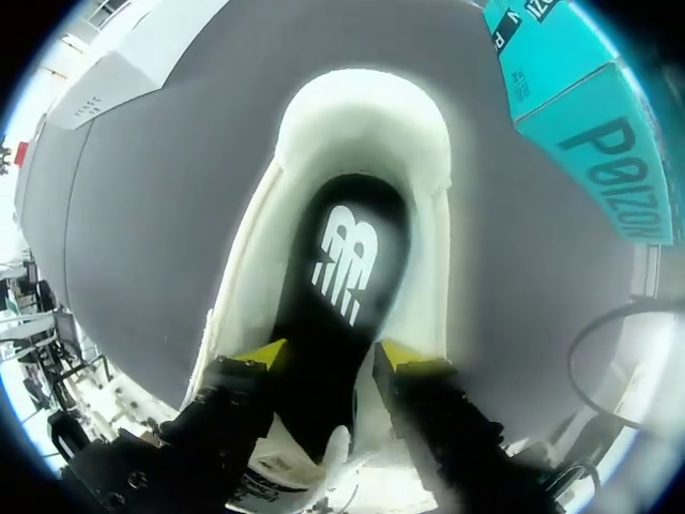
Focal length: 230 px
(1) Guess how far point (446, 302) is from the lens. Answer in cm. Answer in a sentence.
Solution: Point (446, 302) sits about 15.9 centimetres away.
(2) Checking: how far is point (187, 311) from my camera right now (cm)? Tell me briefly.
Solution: Somewhere near 16.6 centimetres.
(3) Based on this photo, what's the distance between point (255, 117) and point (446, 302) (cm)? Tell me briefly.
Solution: roughly 21.6 centimetres
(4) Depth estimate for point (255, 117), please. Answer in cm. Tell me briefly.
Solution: Roughly 15.2 centimetres.
